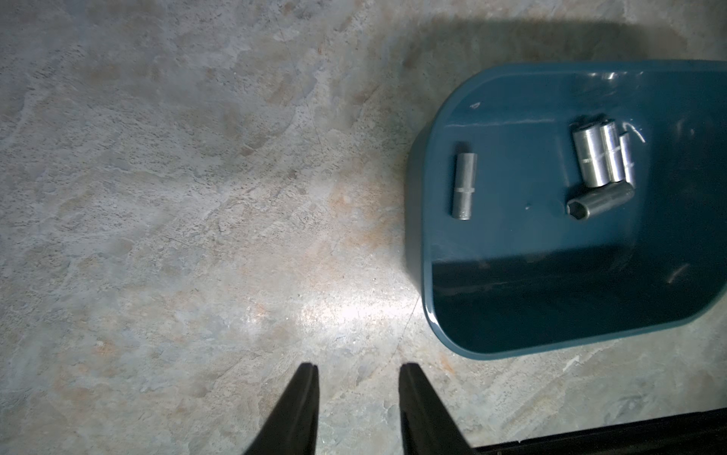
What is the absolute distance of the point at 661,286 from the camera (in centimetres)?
21.2

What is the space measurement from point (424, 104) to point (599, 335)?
195 millimetres

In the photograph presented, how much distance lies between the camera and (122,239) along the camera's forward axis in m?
0.179

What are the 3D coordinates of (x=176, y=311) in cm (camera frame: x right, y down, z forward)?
(-13.9, 5.7, 19.4)

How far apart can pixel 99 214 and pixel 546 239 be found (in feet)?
1.147

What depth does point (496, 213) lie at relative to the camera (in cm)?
21.6

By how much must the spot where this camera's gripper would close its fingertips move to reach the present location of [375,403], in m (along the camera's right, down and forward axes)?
(0.014, 0.098, 0.140)

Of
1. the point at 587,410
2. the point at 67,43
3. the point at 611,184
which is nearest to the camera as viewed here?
the point at 67,43

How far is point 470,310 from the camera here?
0.204 metres

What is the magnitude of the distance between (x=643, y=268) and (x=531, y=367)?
5.17 inches

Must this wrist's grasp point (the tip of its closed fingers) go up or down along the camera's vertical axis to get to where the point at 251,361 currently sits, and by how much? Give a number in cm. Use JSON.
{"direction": "down", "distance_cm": 5.0}

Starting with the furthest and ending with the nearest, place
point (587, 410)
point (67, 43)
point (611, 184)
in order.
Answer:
point (587, 410), point (611, 184), point (67, 43)

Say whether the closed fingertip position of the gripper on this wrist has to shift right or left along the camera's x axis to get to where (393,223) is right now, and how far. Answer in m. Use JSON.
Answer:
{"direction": "right", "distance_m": 0.028}

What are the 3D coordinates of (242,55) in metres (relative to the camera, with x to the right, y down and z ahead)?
(-0.079, -0.110, 0.171)

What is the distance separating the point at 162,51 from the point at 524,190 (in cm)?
28.2

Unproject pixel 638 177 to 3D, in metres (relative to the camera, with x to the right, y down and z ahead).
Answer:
(0.249, -0.045, 0.227)

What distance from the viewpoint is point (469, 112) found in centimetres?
18.8

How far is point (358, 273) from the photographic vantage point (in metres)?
0.210

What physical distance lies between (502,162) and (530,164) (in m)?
0.026

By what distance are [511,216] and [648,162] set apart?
133 mm

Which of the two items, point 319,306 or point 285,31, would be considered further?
point 319,306

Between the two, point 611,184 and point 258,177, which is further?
point 611,184

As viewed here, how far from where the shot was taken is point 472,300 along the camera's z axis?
0.712ft

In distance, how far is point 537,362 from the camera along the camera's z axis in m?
0.256

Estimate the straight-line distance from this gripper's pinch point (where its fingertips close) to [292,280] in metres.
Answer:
0.121

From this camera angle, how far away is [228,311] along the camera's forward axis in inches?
7.86

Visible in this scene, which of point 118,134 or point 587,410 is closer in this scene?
point 118,134
